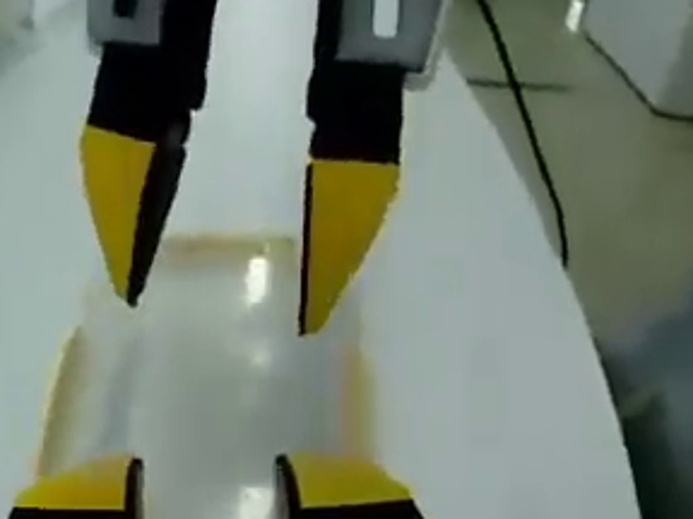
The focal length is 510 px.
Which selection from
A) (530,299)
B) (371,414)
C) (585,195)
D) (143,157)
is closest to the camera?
(143,157)

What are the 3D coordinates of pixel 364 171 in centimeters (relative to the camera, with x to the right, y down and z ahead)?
(0.5, -2.0, 11.9)

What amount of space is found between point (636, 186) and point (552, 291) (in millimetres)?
1817

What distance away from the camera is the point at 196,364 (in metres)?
0.26

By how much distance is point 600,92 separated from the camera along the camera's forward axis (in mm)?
2217

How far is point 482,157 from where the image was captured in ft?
1.31

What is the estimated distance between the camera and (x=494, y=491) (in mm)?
232

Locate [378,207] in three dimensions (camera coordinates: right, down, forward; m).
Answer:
(0.008, -0.012, 0.122)

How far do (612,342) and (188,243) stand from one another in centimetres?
27.7

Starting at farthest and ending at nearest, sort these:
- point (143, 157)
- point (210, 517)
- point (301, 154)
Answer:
point (301, 154) → point (210, 517) → point (143, 157)

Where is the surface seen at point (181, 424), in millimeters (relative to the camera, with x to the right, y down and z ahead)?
(-77, 82, 232)

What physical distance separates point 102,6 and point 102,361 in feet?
0.64

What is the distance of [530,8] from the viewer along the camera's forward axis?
9.283 ft

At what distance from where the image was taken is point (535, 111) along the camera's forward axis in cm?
200.2

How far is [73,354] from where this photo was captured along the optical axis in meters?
0.24

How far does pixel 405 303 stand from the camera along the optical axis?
0.981 ft

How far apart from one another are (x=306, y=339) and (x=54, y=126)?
0.29 meters

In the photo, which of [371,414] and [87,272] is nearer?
[371,414]

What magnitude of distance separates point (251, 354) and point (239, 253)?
0.233 ft

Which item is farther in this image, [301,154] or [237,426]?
[301,154]

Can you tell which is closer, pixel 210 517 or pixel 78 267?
pixel 210 517

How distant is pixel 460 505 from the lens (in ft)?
0.74

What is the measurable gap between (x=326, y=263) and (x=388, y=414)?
5.95 inches
